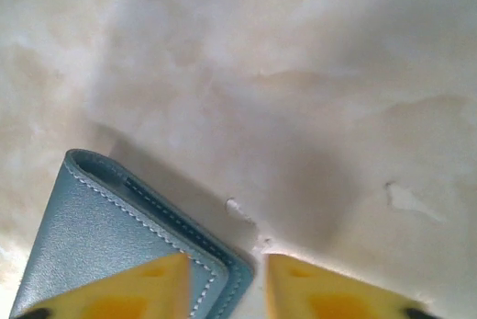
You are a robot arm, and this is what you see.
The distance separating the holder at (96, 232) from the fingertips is 0.054 m.
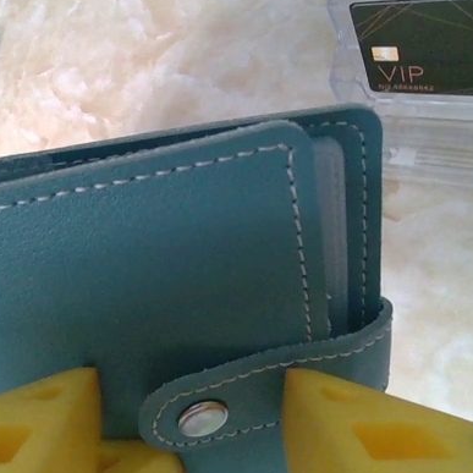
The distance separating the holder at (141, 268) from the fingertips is 0.032 m.
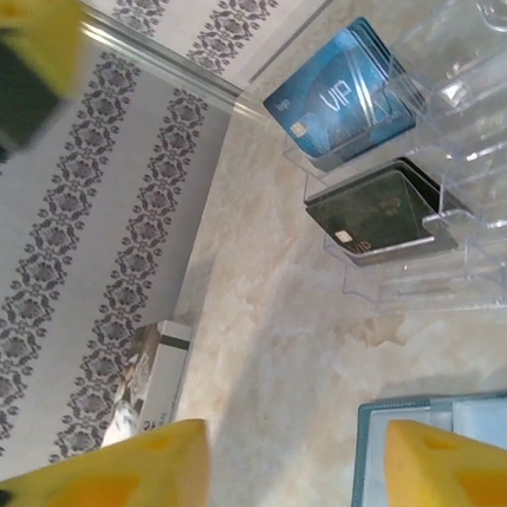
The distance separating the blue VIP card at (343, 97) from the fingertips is 0.199 m.
